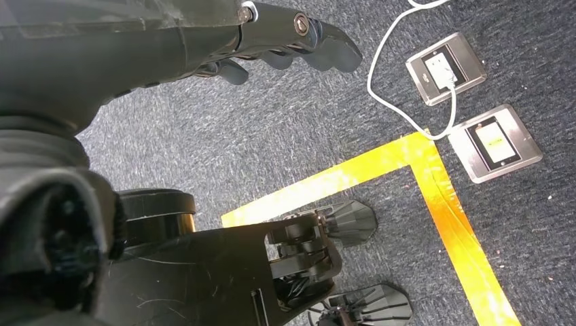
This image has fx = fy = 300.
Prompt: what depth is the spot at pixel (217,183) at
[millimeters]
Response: I'd say 1068 millimeters.

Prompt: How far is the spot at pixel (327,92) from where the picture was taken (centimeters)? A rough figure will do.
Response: Around 86 centimeters.

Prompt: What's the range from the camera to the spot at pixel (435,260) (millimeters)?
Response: Depth: 682 millimeters.

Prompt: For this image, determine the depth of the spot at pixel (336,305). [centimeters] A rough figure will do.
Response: 77 centimeters, roughly.

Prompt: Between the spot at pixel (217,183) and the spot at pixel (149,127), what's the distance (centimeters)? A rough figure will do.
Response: ~50 centimeters

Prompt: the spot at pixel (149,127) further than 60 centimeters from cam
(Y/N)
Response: Y

